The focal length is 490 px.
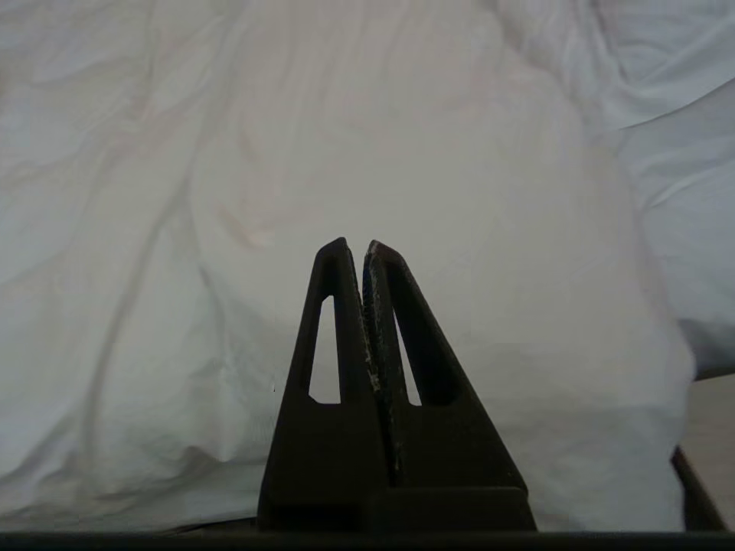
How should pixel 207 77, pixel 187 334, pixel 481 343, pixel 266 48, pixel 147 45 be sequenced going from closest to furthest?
1. pixel 481 343
2. pixel 187 334
3. pixel 266 48
4. pixel 207 77
5. pixel 147 45

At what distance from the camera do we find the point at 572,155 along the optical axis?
16.67 inches

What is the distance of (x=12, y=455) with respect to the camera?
0.405 m

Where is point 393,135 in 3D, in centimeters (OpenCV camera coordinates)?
(2.2, -12.4, 44.0)

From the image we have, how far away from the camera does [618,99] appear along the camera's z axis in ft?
1.633

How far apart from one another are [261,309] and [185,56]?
60.5cm

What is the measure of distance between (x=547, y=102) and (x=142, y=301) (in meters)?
0.409

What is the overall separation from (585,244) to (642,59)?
21.8 cm

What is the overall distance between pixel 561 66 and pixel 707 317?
0.295 m

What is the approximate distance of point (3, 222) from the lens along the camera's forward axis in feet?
1.911

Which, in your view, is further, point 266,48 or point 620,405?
point 266,48

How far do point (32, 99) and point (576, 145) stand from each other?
2.876ft

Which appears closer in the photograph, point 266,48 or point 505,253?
point 505,253

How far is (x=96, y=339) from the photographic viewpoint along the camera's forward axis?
0.434 metres

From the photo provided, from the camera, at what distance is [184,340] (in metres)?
0.436

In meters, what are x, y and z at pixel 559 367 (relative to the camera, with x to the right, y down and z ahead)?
(0.134, 0.065, 0.359)

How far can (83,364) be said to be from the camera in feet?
1.404

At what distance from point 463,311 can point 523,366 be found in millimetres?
56

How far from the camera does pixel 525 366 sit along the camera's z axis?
1.170ft

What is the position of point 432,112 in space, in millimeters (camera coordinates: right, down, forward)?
(58, -148, 452)

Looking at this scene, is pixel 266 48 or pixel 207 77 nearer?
pixel 266 48

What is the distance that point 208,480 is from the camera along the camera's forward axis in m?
0.487

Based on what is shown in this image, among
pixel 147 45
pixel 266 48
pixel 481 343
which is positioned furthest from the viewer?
pixel 147 45
